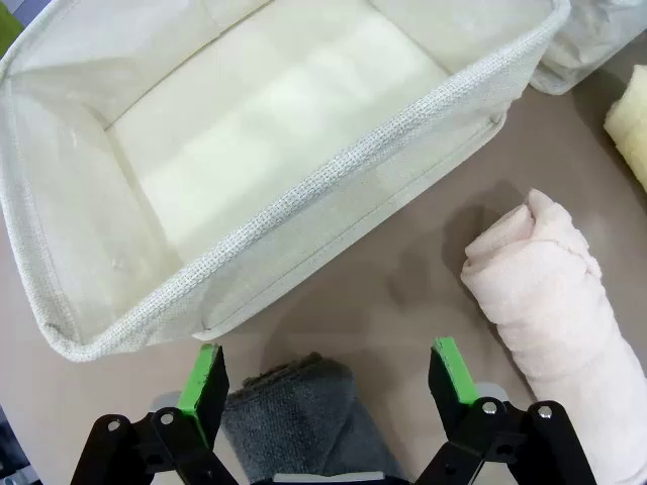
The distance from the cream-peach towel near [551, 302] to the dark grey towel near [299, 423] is 14.5 cm.
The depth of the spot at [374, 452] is 18.0 cm.
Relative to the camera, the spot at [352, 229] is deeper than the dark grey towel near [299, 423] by 7.0 cm.
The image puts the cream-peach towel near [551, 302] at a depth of 16.6 cm.
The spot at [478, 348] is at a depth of 22.7 cm.
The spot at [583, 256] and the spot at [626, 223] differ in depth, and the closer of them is the spot at [583, 256].
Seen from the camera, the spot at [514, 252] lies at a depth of 17.4 cm.
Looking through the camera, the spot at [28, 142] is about 16.5 cm away.
